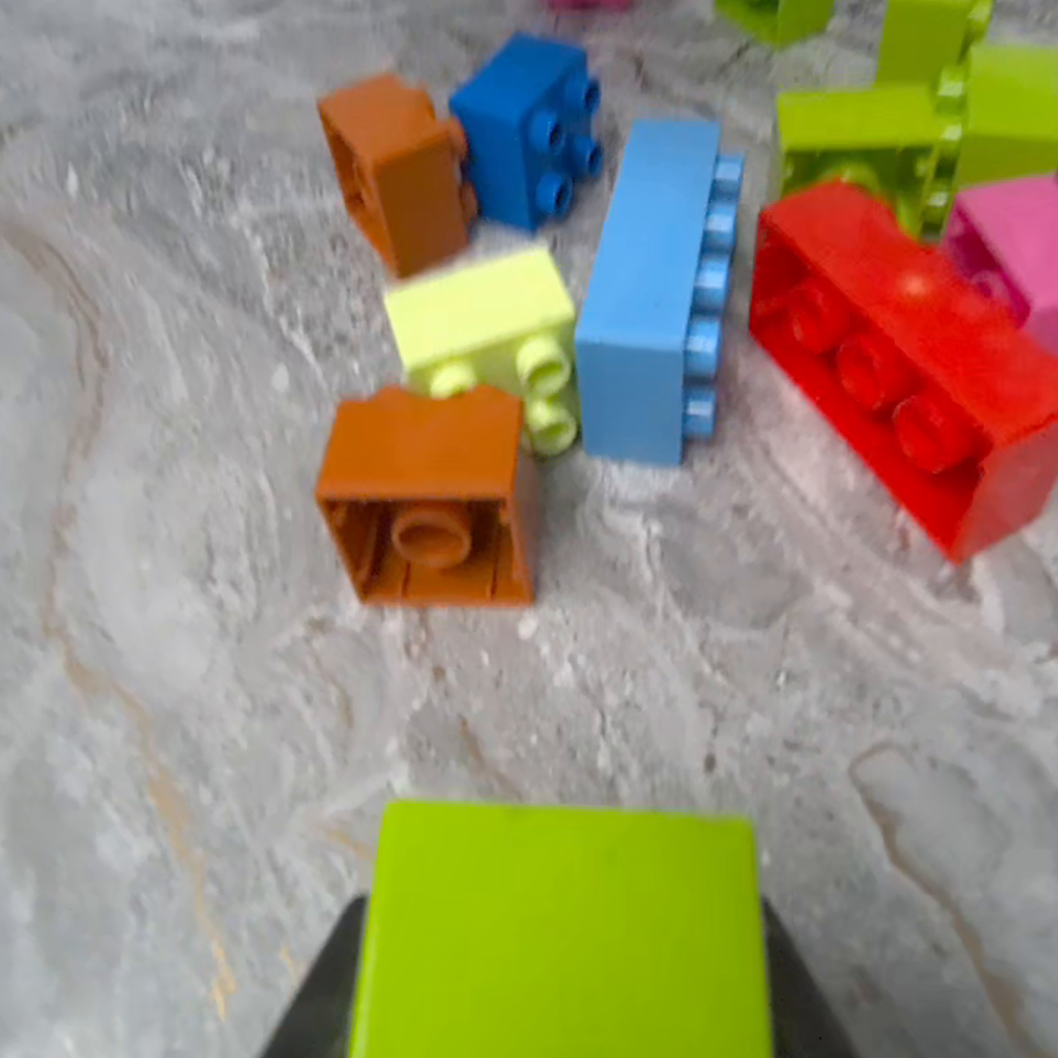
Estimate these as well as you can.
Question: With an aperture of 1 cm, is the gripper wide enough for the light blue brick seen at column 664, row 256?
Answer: no

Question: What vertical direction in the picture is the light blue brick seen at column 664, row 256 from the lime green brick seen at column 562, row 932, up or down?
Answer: up

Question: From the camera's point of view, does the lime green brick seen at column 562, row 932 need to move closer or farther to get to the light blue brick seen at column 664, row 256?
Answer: farther

